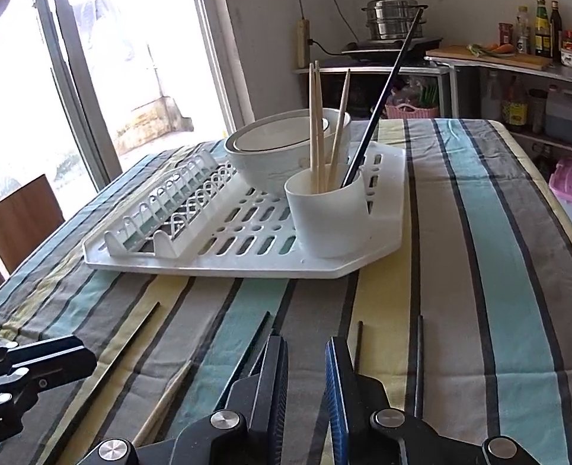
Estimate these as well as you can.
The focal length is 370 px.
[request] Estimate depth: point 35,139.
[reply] About 108.9 cm
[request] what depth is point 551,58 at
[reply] About 106.3 cm
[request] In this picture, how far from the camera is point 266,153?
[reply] About 37.5 cm
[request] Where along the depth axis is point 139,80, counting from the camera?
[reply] About 284.0 cm
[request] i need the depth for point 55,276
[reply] About 42.1 cm
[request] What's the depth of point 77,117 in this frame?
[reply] About 114.8 cm
